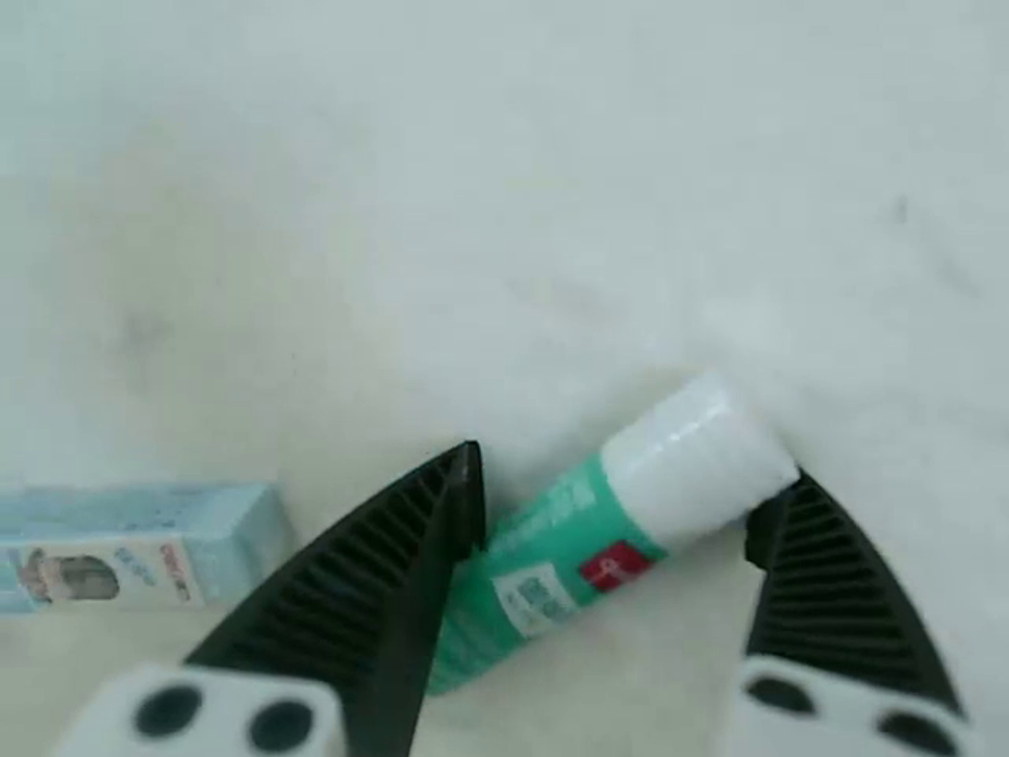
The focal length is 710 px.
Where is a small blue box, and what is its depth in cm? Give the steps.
Position in the image: (136, 543)
Opposite edges: (144, 486), (148, 607)
Apparent span = √((148 − 144)² + (607 − 486)²) = 121 px
Real span ≈ 2.3 cm
Distance from the camera = focal length × real span / apparent span = 710 × 2.3 / 121 = 13.5 cm
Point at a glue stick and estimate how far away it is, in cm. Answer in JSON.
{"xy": [607, 552], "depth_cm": 11.8}
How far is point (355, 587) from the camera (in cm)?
9.9
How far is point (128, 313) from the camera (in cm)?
12.9
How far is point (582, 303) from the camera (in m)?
0.119
